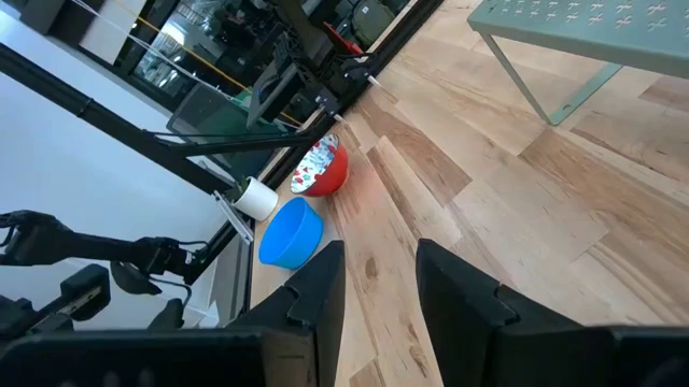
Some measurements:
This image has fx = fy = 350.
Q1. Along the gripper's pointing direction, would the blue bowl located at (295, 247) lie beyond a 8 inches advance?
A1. Yes

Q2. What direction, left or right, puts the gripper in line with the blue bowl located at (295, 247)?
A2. Left

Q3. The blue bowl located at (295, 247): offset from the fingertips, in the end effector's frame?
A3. Left: 3.6 inches; down: 8.0 inches; forward: 14.4 inches

